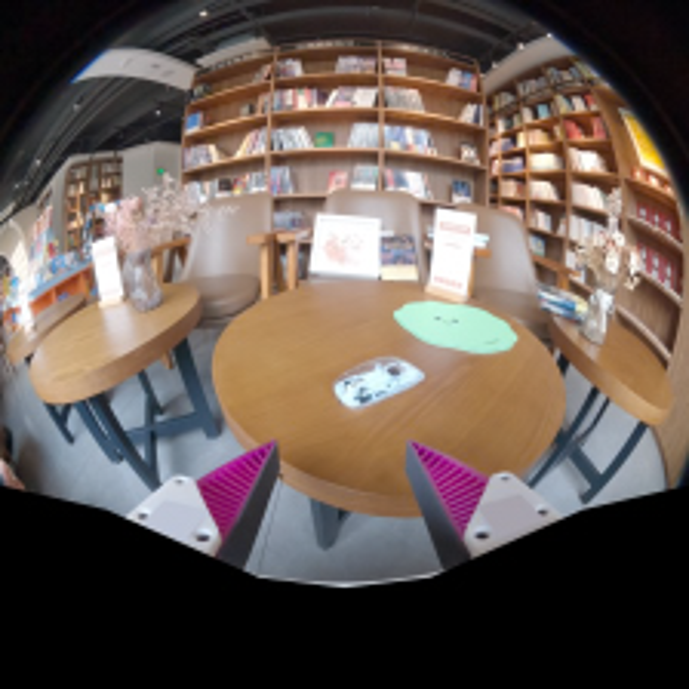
> Which is more close to camera, pixel column 266, row 201 or pixel column 161, row 312?
pixel column 161, row 312
> What's the z-distance of pixel column 358, row 176 from the camera (cm)? Round it.
178 cm
> Pixel column 521, row 361 is how far from the camera (cm)? Round it.
38 cm
> Estimate the distance between the camera and pixel column 342, row 247. Use cm. Round it.
112 cm
> Is pixel column 272, row 167 more than 290 cm from where the picture was taken? Return a boolean.
false
> Give the depth of pixel column 361, row 176 relative to the camera. Use cm. Round it.
178 cm
> Now find how far pixel column 342, row 247 is from pixel column 521, row 361. Use cm. Round it.
92 cm
